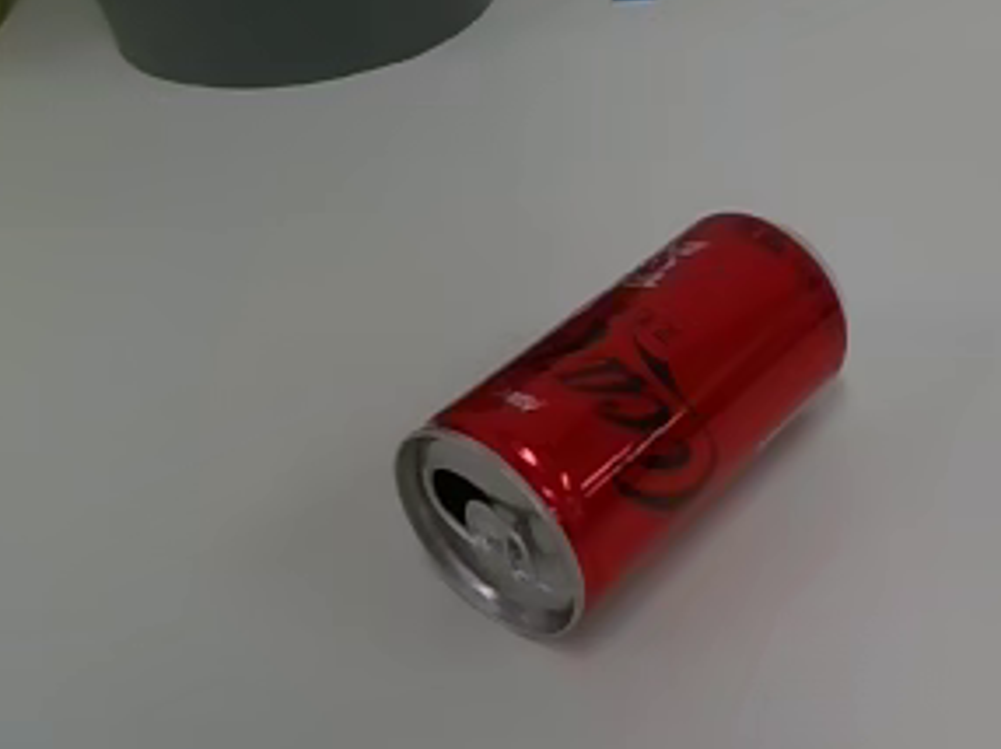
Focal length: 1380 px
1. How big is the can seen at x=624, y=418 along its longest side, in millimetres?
113 mm.
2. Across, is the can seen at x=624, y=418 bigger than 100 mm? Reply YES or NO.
NO.
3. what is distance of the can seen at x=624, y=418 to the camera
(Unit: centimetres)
28.4 cm.
